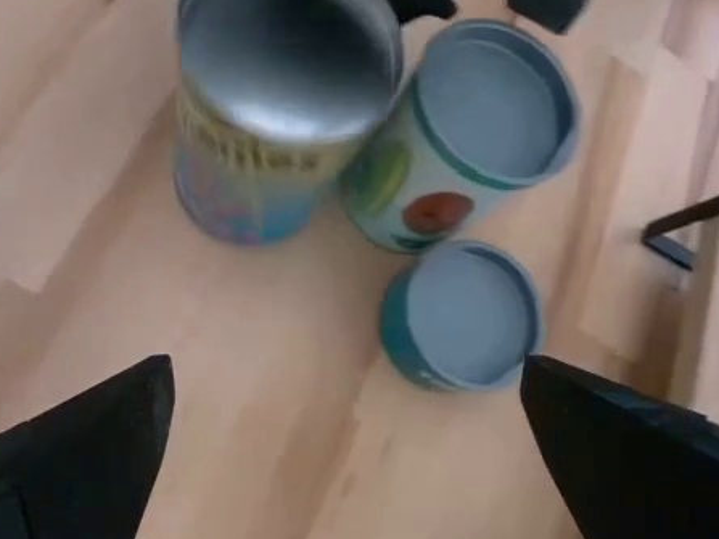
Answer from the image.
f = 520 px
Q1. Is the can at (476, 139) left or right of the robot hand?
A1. Right.

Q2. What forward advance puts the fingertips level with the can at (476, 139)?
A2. 9 centimeters.

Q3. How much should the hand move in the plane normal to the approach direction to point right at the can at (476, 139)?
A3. Right by 5 centimeters, then up by 4 centimeters.

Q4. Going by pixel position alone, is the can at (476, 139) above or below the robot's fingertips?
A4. Above.

